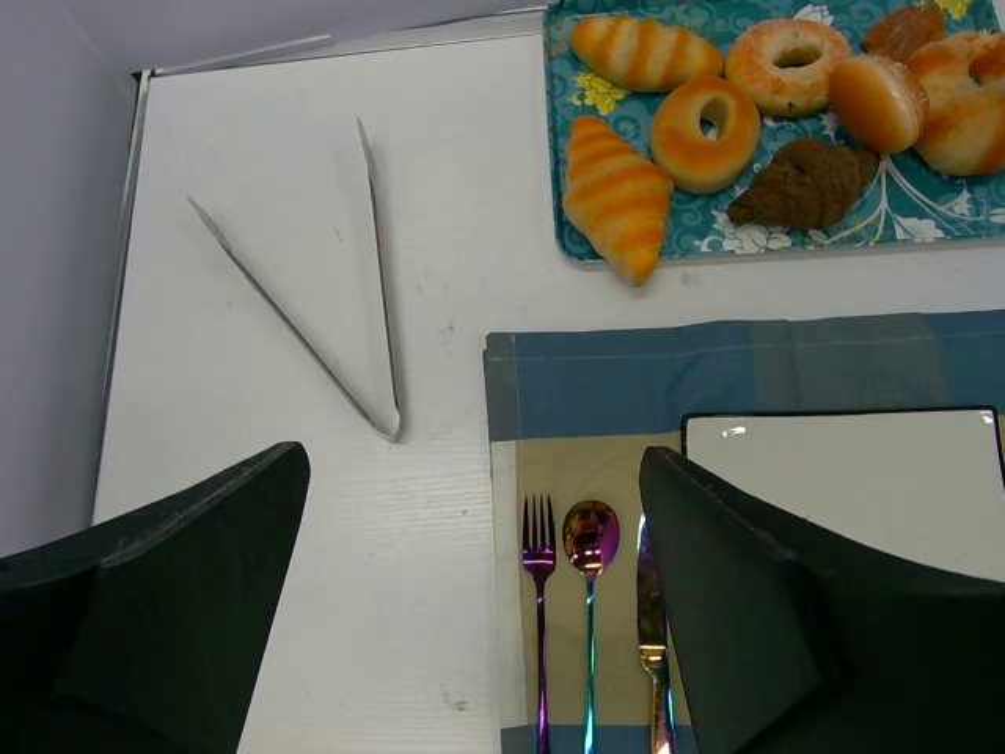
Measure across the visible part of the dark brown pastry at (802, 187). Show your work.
Physical span ≈ 6.5 cm
Edges: (799, 228), (806, 139)
Apparent span = sqrt((806 - 799)^2 + (228 - 139)^2) = 89 px
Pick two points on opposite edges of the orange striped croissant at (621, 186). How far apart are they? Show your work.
Physical span ≈ 7.1 cm
Edges: (583, 233), (645, 158)
Apparent span = sqrt((645 - 583)^2 + (233 - 158)^2) = 97 px
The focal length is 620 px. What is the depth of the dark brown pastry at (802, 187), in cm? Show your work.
Depth = focal length * physical span / apparent span = 620 * 6.5 / 89 = 45.3 cm
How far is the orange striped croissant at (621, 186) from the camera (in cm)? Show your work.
Depth = focal length * physical span / apparent span = 620 * 7.1 / 97 = 45.4 cm
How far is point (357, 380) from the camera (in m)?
0.488
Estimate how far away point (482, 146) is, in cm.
53.5
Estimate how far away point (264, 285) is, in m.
0.519
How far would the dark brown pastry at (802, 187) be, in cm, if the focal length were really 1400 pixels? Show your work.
Depth = focal length * physical span / apparent span = 1400 * 6.5 / 89 = 102.2 cm
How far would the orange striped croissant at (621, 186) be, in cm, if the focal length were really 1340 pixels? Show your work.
Depth = focal length * physical span / apparent span = 1340 * 7.1 / 97 = 98.1 cm
